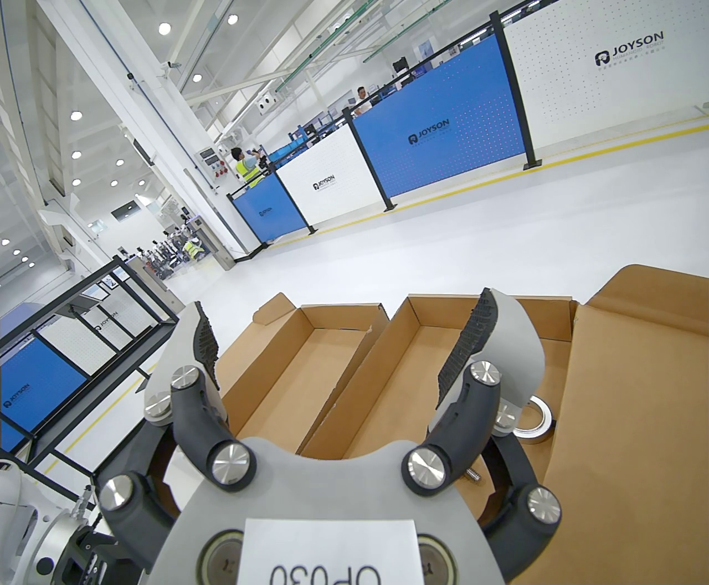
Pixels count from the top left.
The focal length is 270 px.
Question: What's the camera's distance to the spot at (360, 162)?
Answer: 297cm

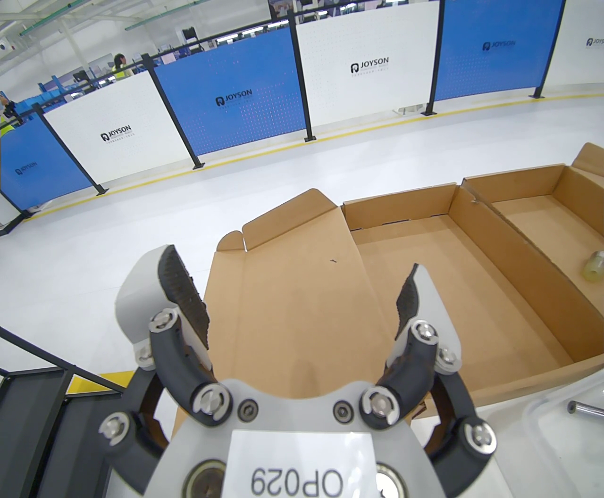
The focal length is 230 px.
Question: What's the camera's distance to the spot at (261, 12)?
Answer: 289cm

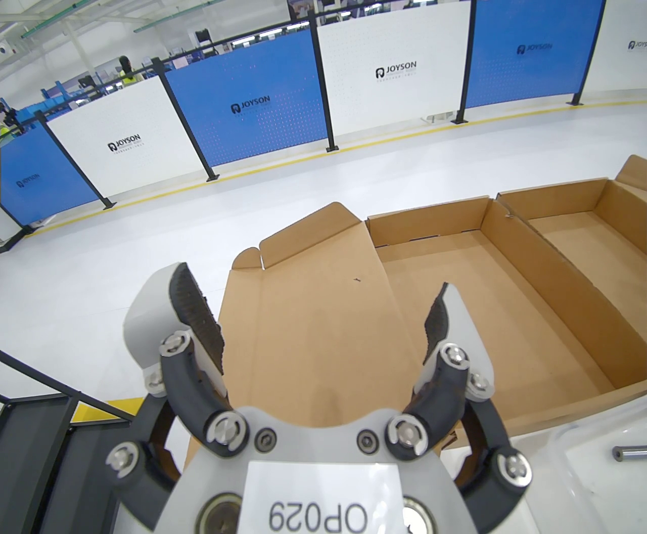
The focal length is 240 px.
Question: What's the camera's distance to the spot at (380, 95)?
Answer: 241cm

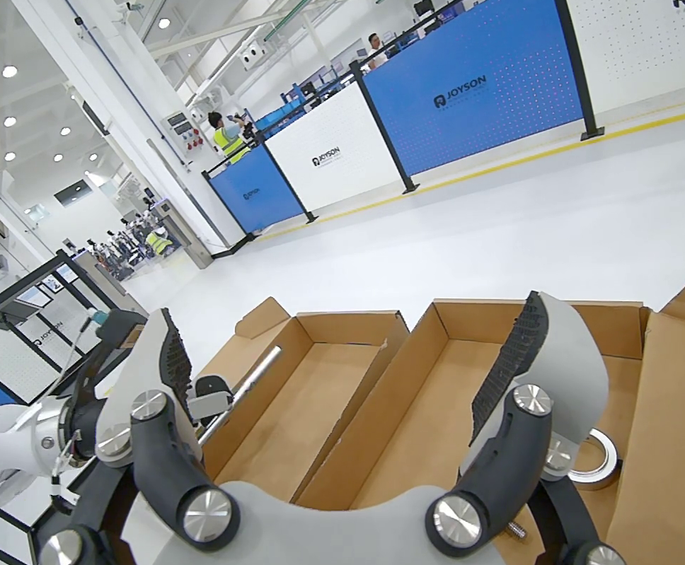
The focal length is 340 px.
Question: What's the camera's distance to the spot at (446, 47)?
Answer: 240cm

